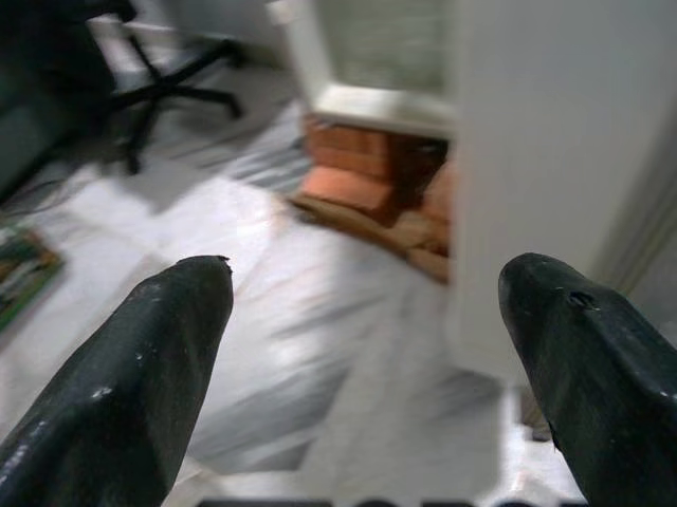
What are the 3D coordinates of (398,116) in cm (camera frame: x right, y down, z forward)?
(10.6, -25.7, 79.8)

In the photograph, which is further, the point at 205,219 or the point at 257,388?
the point at 205,219

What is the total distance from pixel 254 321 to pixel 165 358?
84.0cm

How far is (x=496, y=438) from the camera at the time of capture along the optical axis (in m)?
0.68

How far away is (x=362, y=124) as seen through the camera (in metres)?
0.83

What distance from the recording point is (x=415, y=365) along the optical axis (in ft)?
2.56

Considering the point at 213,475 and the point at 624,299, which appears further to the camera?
the point at 213,475

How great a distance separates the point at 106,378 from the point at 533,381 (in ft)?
0.25

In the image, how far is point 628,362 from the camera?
60 millimetres

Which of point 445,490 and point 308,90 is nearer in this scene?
point 445,490

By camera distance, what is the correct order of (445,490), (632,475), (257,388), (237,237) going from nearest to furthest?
(632,475), (445,490), (257,388), (237,237)

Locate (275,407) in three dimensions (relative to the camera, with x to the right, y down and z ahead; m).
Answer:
(-0.118, 0.275, 0.786)

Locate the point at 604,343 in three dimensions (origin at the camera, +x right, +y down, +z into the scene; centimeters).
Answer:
(3.9, 1.3, 6.4)

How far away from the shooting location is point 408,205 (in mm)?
937

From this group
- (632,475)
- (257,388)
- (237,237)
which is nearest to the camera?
(632,475)

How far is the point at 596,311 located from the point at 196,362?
7.0 cm

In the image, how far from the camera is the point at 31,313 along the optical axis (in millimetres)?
1034

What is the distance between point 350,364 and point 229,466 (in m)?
0.27

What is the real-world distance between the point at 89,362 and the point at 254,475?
0.76 m

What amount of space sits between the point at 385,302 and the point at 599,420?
2.572 feet

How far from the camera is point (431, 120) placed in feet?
2.55

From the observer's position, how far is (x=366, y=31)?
0.78 meters

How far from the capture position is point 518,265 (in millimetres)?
94
